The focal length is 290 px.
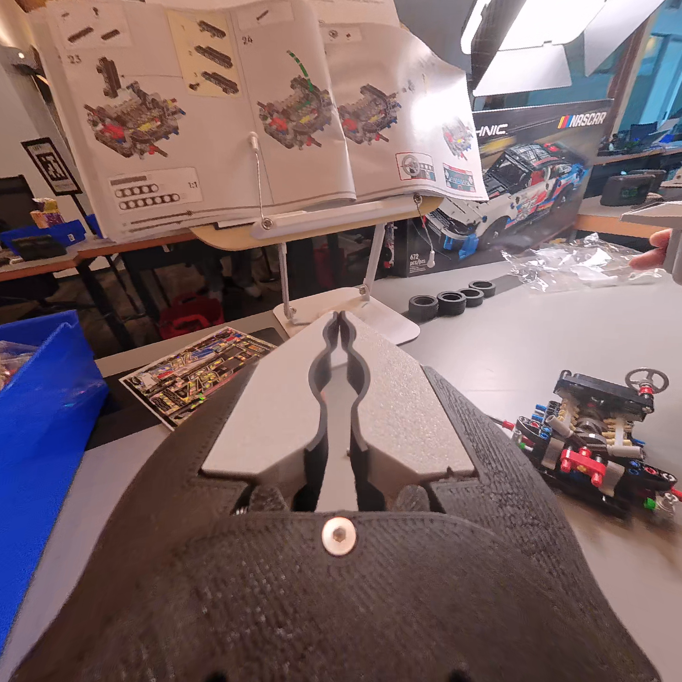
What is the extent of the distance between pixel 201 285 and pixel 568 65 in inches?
100.80

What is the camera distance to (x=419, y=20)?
3803mm

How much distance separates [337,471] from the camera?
9.14 inches

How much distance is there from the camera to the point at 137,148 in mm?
265

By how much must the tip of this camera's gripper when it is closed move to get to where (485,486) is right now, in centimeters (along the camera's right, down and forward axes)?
(3.1, 4.6, -9.1)

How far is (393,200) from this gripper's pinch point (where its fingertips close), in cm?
24.8

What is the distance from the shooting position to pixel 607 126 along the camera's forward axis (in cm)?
372.2

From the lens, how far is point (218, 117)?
0.28m

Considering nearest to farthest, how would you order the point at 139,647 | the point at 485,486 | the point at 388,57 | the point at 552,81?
the point at 139,647 → the point at 485,486 → the point at 388,57 → the point at 552,81

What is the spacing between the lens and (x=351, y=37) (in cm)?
32.0

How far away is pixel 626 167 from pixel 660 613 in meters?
3.91

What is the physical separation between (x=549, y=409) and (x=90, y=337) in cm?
275.8

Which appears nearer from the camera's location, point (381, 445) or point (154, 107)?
point (381, 445)

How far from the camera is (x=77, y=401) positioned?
27.5cm

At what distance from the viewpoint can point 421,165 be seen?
1.121 ft

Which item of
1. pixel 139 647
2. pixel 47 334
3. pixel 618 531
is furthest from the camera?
pixel 47 334

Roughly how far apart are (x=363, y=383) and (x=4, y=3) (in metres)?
6.35

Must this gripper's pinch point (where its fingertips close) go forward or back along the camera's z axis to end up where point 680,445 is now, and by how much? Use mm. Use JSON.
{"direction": "forward", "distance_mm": 70}

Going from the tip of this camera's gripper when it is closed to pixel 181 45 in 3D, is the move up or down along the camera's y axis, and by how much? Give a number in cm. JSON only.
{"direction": "up", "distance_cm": 26.4}

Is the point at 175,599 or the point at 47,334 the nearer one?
the point at 175,599

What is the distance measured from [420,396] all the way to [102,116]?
14.45 inches

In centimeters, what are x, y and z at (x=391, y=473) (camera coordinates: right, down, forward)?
(1.2, 3.1, 6.7)

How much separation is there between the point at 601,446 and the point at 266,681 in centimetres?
24.8

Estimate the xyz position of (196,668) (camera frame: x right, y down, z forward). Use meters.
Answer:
(-0.019, 0.043, 0.037)

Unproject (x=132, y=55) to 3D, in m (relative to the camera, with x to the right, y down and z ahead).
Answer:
(-0.189, -0.259, 0.259)

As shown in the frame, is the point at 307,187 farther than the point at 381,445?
Yes

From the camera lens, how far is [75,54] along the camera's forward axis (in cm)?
25.0
